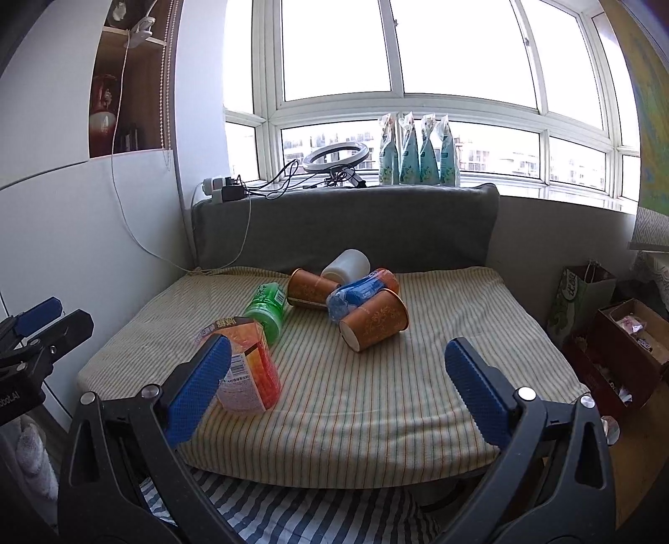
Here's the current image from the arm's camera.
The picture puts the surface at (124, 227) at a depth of 47.2 centimeters.
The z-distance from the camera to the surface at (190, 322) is 44.8 centimeters.
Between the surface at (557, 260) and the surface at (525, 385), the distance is 53.1 centimeters.
